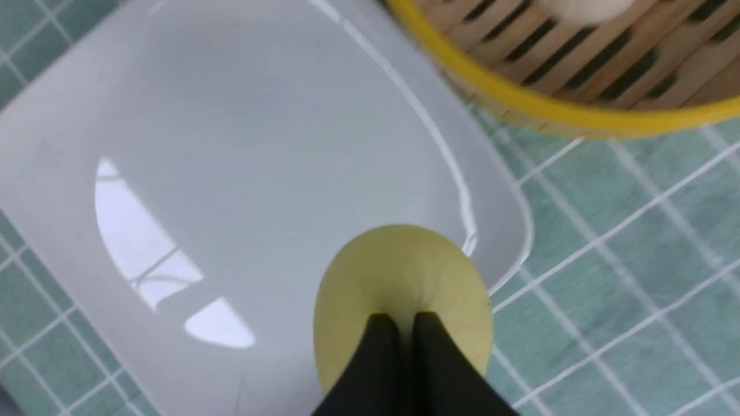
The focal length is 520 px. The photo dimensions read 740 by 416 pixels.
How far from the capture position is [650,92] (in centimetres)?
23.4

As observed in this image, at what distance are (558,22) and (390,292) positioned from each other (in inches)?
7.23

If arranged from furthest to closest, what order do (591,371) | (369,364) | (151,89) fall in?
(151,89) > (591,371) > (369,364)

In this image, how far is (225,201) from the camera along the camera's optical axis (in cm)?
29.4

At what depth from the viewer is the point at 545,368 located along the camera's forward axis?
0.905ft

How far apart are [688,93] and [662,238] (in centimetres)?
7.7

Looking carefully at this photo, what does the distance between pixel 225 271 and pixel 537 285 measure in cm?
17.1

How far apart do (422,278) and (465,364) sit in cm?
3.1

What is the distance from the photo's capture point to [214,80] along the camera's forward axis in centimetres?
29.1

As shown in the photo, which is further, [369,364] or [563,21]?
[563,21]

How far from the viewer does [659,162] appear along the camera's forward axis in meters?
0.263

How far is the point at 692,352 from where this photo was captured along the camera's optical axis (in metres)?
0.263

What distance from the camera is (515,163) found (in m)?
0.271

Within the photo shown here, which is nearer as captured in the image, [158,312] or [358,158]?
[358,158]

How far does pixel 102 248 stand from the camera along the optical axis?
0.308 meters

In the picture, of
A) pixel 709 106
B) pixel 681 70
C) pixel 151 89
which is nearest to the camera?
pixel 709 106

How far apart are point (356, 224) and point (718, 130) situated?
18.6cm

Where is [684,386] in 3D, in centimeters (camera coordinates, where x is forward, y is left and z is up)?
(26.5, -15.3, -8.5)

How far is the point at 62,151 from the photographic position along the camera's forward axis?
0.305 metres

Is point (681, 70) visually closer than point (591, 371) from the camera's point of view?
Yes

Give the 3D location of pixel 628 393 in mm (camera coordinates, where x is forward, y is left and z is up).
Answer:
(269, -127, -90)

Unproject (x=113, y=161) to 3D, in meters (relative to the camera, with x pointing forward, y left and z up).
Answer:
(0.303, 0.154, 0.032)

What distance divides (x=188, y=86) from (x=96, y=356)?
0.562 feet
